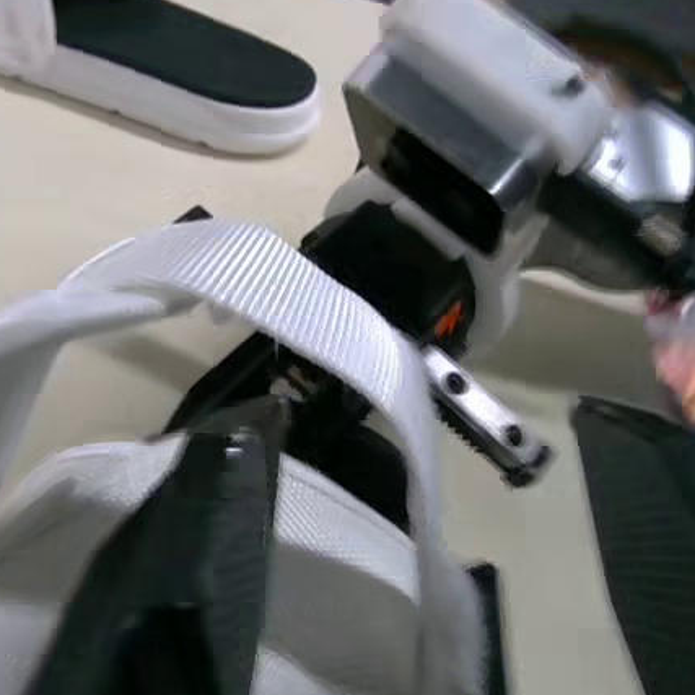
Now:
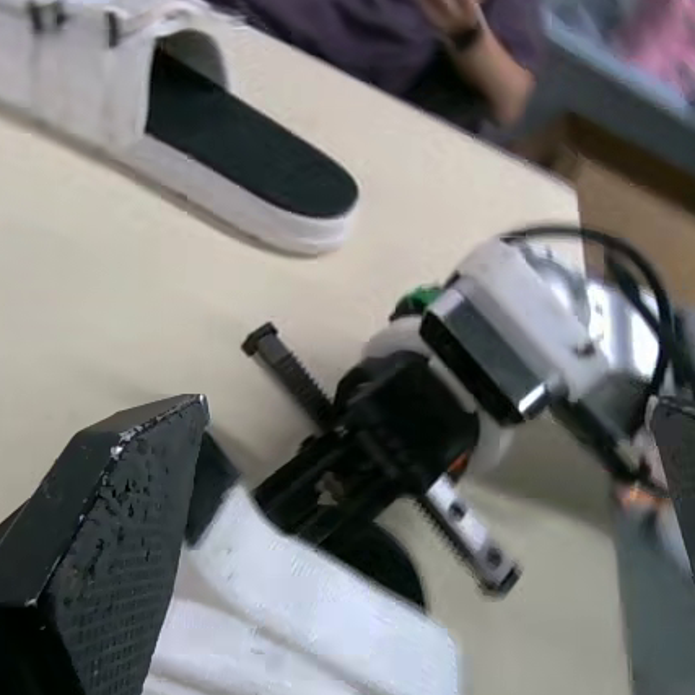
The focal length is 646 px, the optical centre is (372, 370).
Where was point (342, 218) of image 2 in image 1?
[298, 107]
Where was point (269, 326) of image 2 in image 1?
[200, 209]
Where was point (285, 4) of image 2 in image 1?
out of view
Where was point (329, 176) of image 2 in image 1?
[277, 64]
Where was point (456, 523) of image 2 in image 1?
[456, 396]
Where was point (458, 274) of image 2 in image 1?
[385, 53]
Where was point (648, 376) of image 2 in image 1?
[685, 192]
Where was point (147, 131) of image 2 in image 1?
[60, 41]
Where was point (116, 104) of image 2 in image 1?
[19, 16]
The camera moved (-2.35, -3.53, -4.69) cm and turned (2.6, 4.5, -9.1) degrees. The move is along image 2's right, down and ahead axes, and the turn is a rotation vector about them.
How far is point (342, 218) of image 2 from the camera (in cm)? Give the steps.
Match in image 1: (298, 107)
Lens distortion: small
With the camera's turn undone = (298, 107) rotated by (-2.6, -4.5, 9.1) degrees = (288, 126)
Parallax in y = 126 - 218 = -92 px
Pixels from centre = 126 - 370 = -244 px
Depth = (focal length * move down - pixels from centre * move ahead) / parallax = (646 * (-3.53) - (-244) * (-4.69)) / (-92) = (-2280.38 - 1144.36) / (-92) = -3424.74 / (-92) = 37.2 cm
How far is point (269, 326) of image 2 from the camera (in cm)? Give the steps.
Match in image 1: (200, 209)
Lens distortion: small
With the camera's turn undone = (200, 209) rotated by (-2.6, -4.5, 9.1) degrees = (173, 207)
Parallax in y = 207 - 326 = -119 px
Pixels from centre = 207 - 370 = -163 px
Depth = (focal length * move down - pixels from centre * move ahead) / parallax = (646 * (-3.53) - (-163) * (-4.69)) / (-119) = (-2280.38 - 764.47) / (-119) = -3044.85 / (-119) = 25.6 cm
